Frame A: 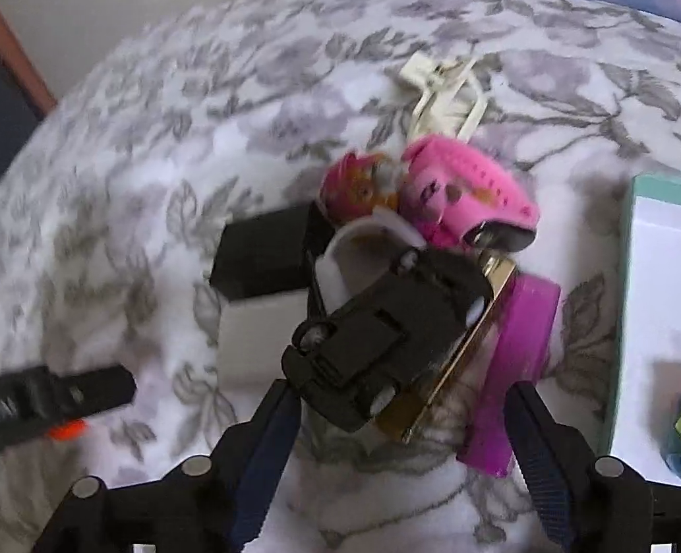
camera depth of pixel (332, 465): 6.0 inches
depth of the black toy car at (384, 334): 4.5 inches
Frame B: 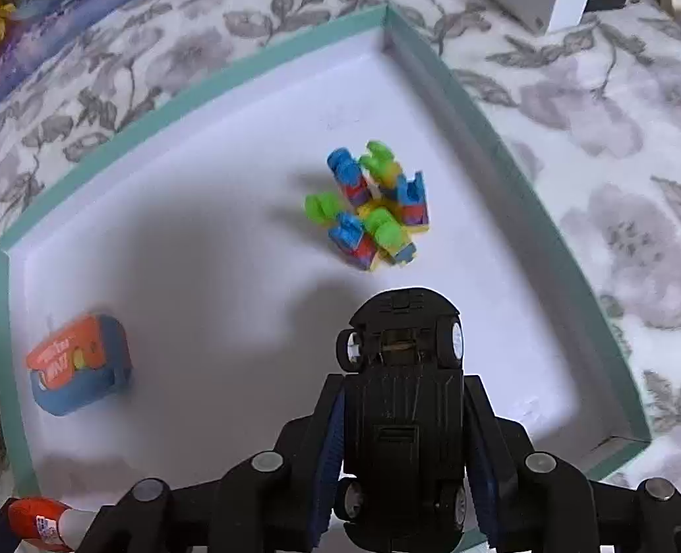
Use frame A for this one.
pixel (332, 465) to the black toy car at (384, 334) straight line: 2.9 inches
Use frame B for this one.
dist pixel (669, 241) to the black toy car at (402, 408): 5.9 inches
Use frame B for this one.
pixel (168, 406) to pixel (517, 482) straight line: 6.2 inches
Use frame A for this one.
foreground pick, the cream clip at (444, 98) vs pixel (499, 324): Pixel (499, 324)
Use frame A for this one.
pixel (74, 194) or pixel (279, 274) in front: Pixel (279, 274)
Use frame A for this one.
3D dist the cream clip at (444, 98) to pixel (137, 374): 8.8 inches
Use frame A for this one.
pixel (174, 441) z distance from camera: 7.1 inches
